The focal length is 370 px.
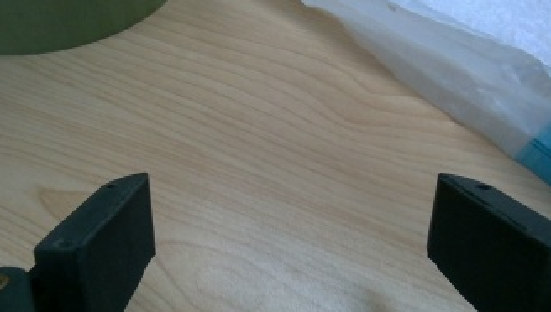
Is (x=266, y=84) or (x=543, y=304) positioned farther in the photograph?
(x=266, y=84)

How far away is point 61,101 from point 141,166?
65 millimetres

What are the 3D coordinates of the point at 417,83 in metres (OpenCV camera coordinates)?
(0.070, -0.036, 0.187)

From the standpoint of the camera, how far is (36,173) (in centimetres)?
15.0

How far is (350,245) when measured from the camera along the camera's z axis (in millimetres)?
134

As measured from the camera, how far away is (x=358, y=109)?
18.0 cm

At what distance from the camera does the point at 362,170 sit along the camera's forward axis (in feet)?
0.514

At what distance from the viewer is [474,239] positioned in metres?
0.083

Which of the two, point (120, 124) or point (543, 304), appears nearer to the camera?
point (543, 304)

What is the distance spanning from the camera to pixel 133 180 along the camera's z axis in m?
0.093

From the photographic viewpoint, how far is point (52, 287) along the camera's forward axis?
6.1cm

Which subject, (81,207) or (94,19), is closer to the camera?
(81,207)

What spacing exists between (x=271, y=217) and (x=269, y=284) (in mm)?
27

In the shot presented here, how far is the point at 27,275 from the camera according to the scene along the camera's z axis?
0.197 feet

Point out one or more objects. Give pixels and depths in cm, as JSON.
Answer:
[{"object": "pot", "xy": [46, 10], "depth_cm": 18.8}, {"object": "bag", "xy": [491, 47], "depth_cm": 16.3}]

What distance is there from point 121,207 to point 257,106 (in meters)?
0.110

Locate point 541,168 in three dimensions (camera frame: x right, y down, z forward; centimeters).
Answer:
(11.0, 0.5, 15.5)
